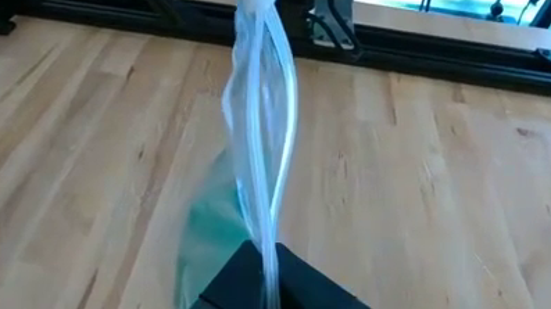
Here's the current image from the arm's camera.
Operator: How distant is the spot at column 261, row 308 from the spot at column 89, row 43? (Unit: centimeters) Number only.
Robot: 54.0
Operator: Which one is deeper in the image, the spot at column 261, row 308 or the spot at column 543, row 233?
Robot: spot at column 543, row 233
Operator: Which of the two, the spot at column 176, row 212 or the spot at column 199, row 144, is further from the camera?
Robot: spot at column 199, row 144
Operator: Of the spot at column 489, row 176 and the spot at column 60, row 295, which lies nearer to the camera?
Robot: spot at column 60, row 295
